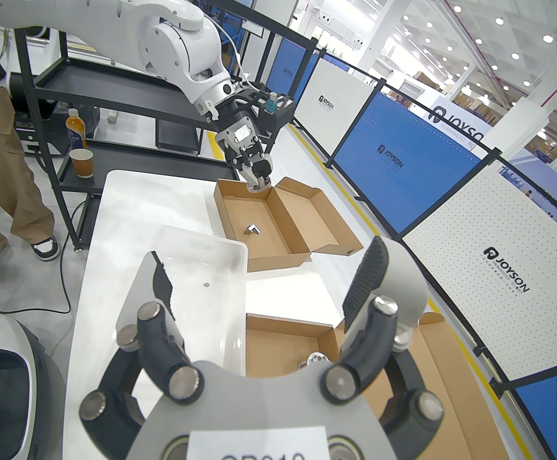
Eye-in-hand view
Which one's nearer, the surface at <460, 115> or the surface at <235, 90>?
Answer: the surface at <235, 90>
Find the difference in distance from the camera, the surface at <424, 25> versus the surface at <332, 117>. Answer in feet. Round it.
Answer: 3 feet
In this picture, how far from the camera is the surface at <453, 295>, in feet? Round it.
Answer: 5 feet
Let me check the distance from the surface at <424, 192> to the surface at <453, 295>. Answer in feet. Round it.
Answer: 3 feet
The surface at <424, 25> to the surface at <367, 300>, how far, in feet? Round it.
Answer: 18 feet
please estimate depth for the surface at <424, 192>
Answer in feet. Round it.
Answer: 5 feet
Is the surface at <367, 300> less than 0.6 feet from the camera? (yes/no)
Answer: yes
